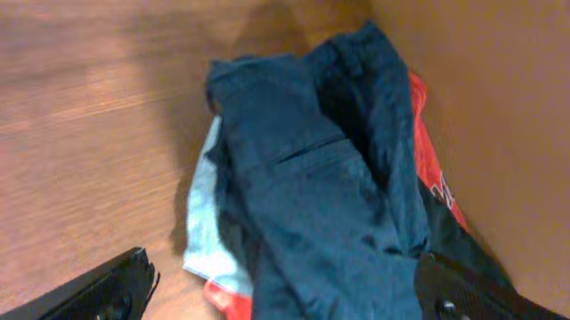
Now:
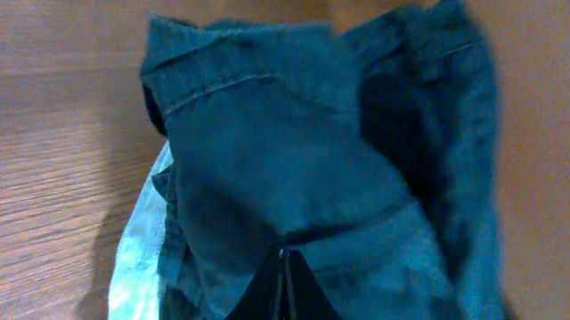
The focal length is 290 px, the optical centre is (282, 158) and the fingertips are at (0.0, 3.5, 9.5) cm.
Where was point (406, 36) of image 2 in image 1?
[340, 52]
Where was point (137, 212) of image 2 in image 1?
[196, 178]
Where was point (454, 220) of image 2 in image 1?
[379, 153]
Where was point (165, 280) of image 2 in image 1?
[218, 206]
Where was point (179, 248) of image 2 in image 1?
[223, 186]
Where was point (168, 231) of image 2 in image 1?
[217, 178]
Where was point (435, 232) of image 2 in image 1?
[362, 156]
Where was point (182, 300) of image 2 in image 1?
[228, 216]
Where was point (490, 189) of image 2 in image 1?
[400, 134]
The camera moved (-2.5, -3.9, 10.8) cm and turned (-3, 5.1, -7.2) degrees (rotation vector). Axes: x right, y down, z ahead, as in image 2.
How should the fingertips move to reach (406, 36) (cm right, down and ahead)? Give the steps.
Same point in image 1: (340, 52)
Lens distortion: small
Without the rotation = (340, 52) rotated by (3, -5.1, 7.2) degrees = (328, 43)
Shift in x = 328 − 406 = -78 px
Pixels from centre = 328 − 282 = 46 px
Depth = (focal length × move right − pixels from centre × move ahead) ÷ shift = (290 × (-2.5) − 46 × 10.8) ÷ (-78) = (-725 − 496.8) ÷ (-78) = -1221.8 ÷ (-78) = 15.7 cm
Right of the camera = (x − centre x) × depth ÷ focal length = (406 − 282) × 15.7 ÷ 290 = 6.7 cm
Down from the camera = (y − centre y) × depth ÷ focal length = (36 − 158) × 15.7 ÷ 290 = -6.6 cm
Offset = (right, down, depth) − fingertips = (6.7, -6.6, 15.7) − (0.0, 3.5, 9.5) = (6.7, -10.1, 6.2) cm
Between the fingers? no
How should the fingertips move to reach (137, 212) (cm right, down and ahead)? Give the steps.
Same point in image 1: (196, 178)
Lens distortion: small
Without the rotation = (196, 178) rotated by (3, -5.1, 7.2) degrees = (166, 150)
Shift in y = 150 − 212 = -62 px
Pixels from centre = 150 − 158 = -8 px
Depth = (focal length × move down − pixels from centre × move ahead) ÷ shift = (290 × (-3.9) − (-8) × 10.8) ÷ (-62) = (-1131 − (-86.4)) ÷ (-62) = -1044.6 ÷ (-62) = 16.8 cm
Right of the camera = (x − centre x) × depth ÷ focal length = (137 − 282) × 16.8 ÷ 290 = -8.4 cm
Down from the camera = (y − centre y) × depth ÷ focal length = (212 − 158) × 16.8 ÷ 290 = 3.1 cm
Offset = (right, down, depth) − fingertips = (-8.4, 3.1, 16.8) − (0.0, 3.5, 9.5) = (-8.4, -0.4, 7.3) cm
Between the fingers? no
